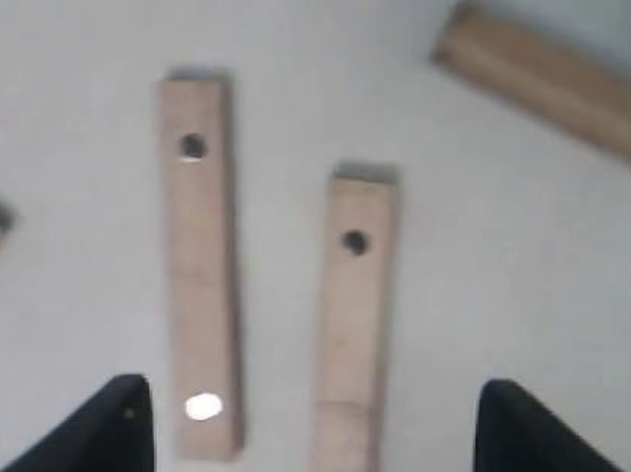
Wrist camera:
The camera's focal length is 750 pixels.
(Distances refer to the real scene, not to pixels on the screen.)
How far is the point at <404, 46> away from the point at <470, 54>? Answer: About 0.018 m.
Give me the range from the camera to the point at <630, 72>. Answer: Close to 0.193 m.
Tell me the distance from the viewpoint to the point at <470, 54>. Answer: The camera is 0.189 m from the point at <470, 54>.
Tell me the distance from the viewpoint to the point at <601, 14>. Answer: I'd estimate 0.192 m.
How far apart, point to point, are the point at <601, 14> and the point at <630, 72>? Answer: Around 0.016 m.
